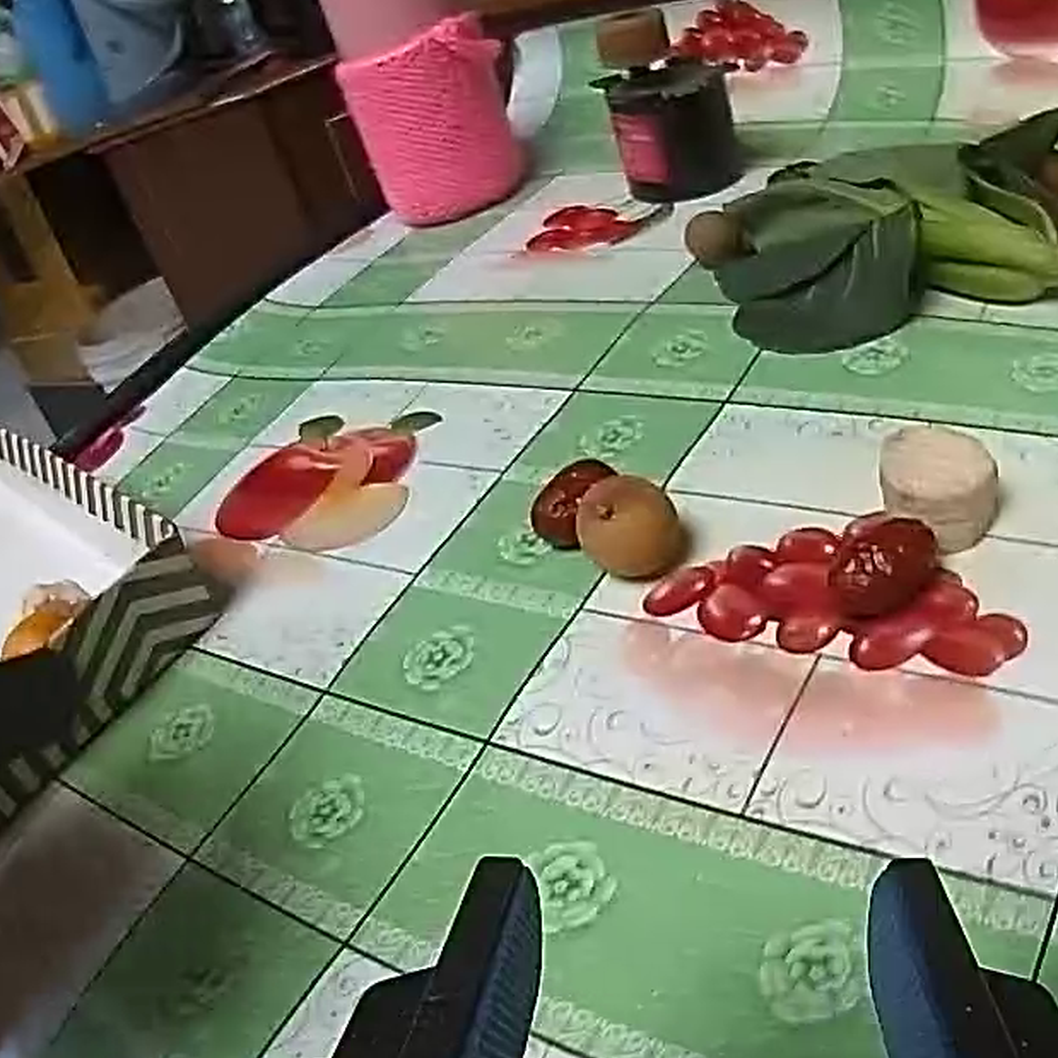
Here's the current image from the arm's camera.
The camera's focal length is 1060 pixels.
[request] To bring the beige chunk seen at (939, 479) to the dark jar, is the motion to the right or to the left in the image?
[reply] left
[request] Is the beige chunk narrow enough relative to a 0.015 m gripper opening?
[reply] no
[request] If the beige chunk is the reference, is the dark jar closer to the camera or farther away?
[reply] farther
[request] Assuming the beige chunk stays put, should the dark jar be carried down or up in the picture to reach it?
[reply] down
